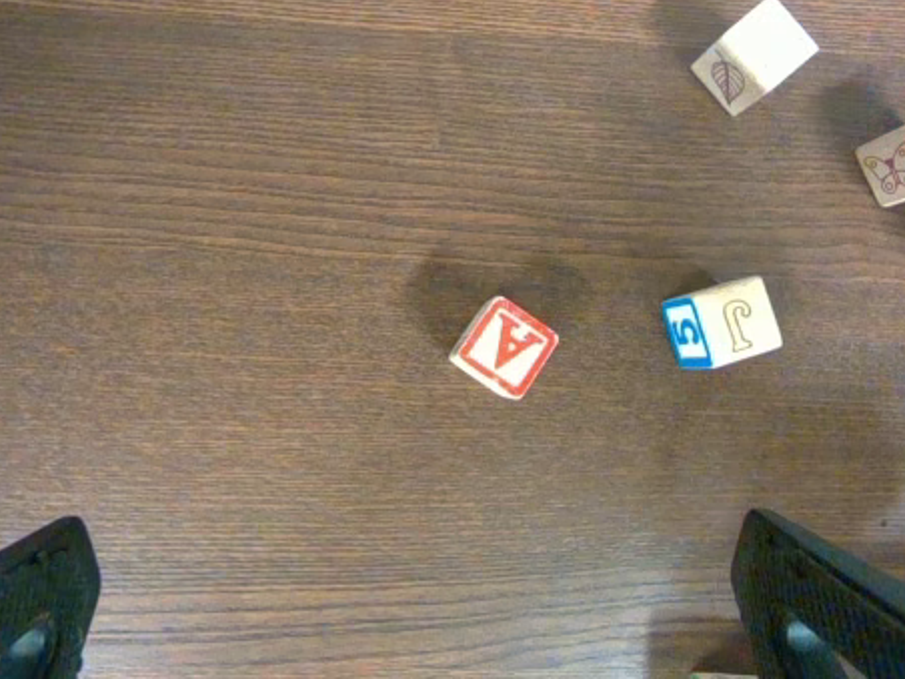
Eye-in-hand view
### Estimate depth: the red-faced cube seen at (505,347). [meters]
0.250 m

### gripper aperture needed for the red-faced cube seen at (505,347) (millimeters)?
32 mm

